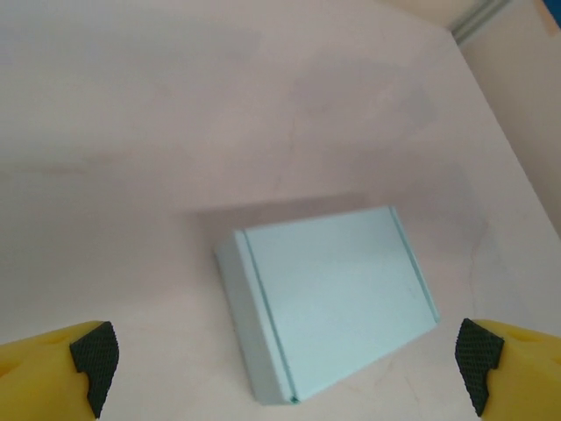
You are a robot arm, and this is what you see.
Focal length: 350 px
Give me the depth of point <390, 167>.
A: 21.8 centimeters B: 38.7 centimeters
B

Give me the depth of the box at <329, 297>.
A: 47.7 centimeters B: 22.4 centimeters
B

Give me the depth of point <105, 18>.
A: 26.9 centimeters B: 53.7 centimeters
A

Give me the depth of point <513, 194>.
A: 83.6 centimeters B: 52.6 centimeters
B

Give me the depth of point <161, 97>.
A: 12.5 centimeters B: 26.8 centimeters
B

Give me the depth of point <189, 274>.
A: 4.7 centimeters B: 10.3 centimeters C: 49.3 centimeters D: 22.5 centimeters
D

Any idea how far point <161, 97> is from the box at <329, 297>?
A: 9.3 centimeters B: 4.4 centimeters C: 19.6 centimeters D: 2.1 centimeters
C

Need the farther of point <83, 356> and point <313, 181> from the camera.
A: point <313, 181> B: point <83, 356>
A

